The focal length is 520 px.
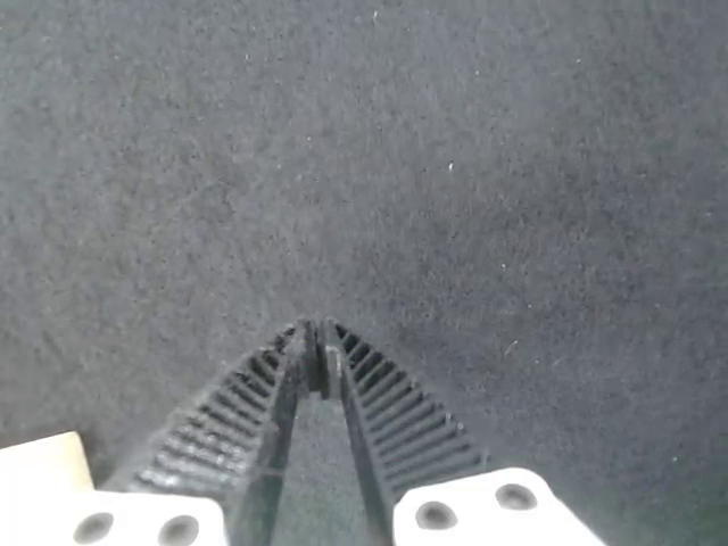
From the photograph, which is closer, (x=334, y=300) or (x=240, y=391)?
(x=240, y=391)

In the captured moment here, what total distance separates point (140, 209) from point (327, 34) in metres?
0.073

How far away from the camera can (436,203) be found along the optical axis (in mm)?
143

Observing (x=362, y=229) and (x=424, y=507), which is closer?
(x=424, y=507)

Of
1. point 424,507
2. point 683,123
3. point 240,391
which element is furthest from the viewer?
point 683,123

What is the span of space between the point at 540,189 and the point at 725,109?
5.2cm

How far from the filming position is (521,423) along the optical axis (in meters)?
0.142

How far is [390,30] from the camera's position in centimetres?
14.4

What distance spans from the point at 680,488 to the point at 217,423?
125 millimetres

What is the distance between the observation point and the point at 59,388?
153mm

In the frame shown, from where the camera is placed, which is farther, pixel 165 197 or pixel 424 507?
pixel 165 197

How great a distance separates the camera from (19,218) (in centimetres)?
15.3

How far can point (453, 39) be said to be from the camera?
14.3cm

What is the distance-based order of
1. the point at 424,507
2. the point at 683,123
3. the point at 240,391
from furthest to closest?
the point at 683,123 > the point at 240,391 > the point at 424,507

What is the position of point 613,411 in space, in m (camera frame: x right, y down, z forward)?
(0.069, 0.039, 0.140)

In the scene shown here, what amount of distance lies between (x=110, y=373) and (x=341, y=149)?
9.3 cm

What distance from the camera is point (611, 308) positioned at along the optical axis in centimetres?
14.0

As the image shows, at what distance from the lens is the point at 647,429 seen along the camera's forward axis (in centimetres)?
13.9

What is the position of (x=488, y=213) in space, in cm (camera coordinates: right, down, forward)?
(3.6, -1.4, 14.2)

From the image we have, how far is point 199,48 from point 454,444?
0.126 m

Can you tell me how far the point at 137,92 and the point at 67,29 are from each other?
0.093ft

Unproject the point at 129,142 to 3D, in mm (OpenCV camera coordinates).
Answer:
(-66, -35, 150)

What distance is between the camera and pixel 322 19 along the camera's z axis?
145 mm
